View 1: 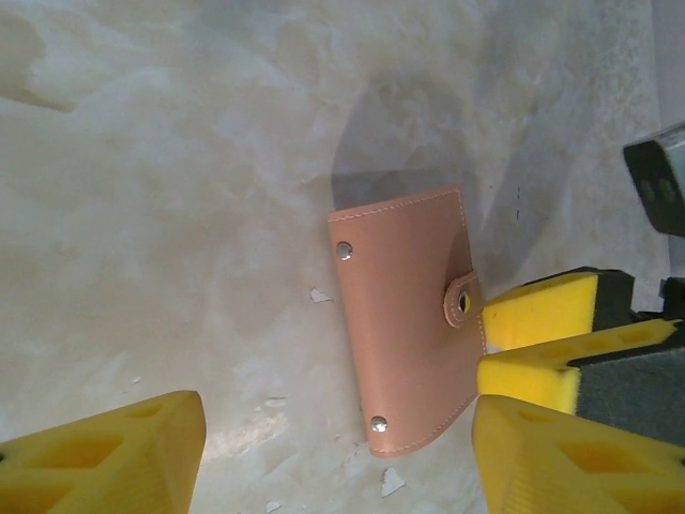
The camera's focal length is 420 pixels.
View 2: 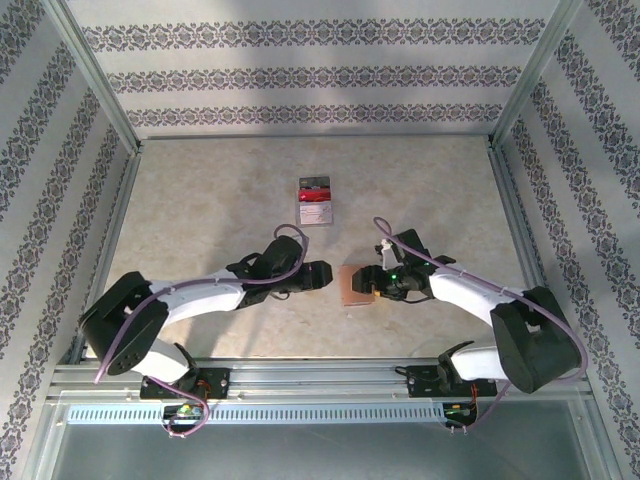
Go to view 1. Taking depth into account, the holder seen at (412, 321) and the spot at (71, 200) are 129 mm apart.
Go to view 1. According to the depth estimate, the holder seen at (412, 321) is 175 mm from the camera.
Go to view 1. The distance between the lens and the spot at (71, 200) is 120 mm.
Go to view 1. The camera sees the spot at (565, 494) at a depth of 59 mm.
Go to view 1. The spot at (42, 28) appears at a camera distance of 116 mm.
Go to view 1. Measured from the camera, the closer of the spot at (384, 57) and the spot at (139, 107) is the spot at (139, 107).
